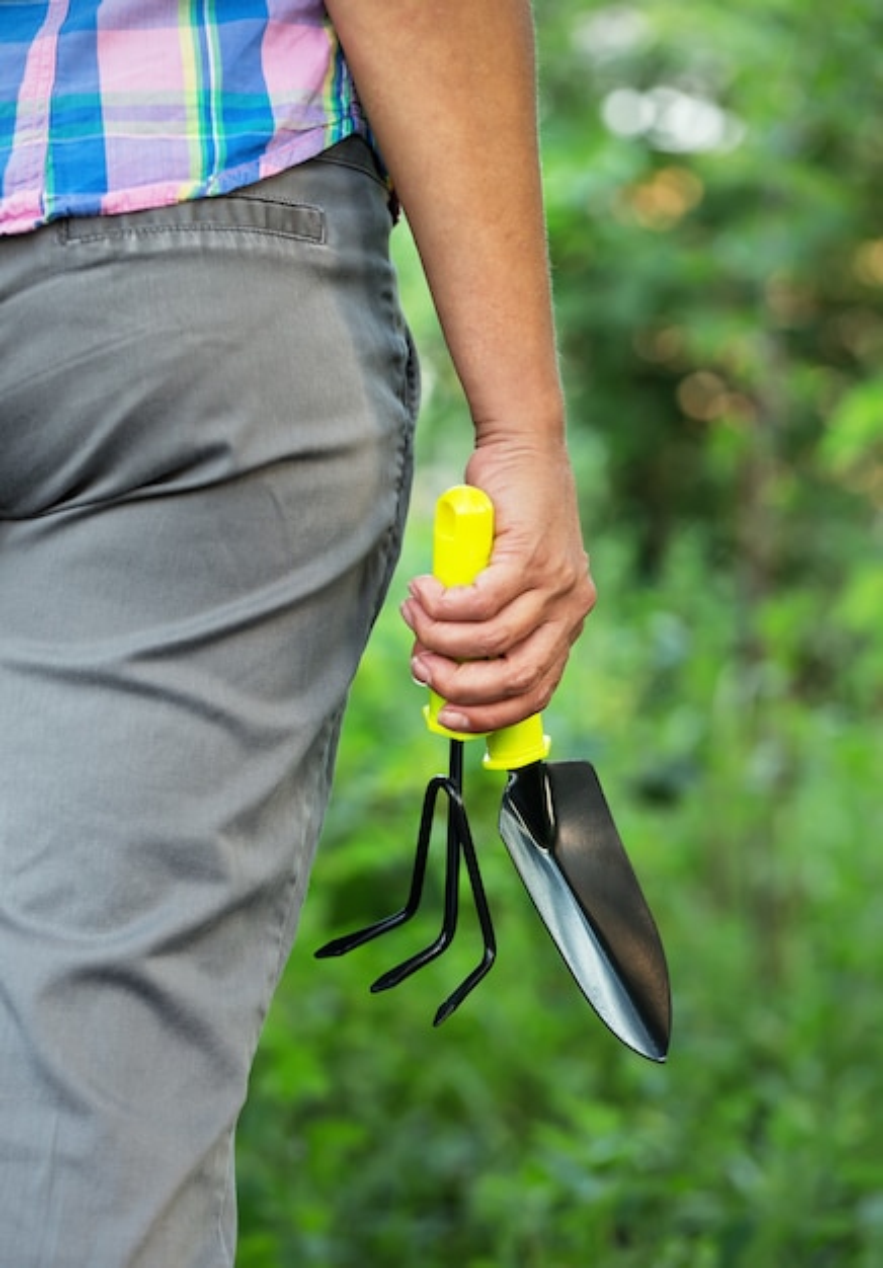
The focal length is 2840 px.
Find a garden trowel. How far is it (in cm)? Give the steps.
Position in the image: (564, 833)
Edges: (438, 505), (653, 1060)
Span in pixels = sqrt((653 - 438)**2 + (1060 - 505)**2) = 595 px
Actual span ~ 29.0 cm
Depth = focal length * actual span / span in pixels = 2840 * 29.0 / 595 = 138.4 cm
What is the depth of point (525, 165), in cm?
132.0
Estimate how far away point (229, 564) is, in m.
1.26
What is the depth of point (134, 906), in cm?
120.5
